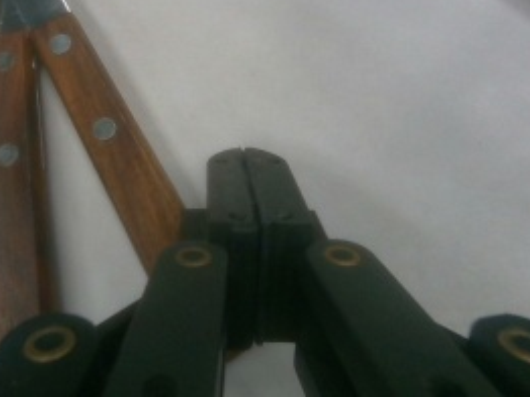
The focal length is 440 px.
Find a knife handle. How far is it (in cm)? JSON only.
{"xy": [136, 183], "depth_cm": 9.7}
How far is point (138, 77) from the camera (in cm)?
12.6
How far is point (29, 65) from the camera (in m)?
0.117
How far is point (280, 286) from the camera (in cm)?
7.6
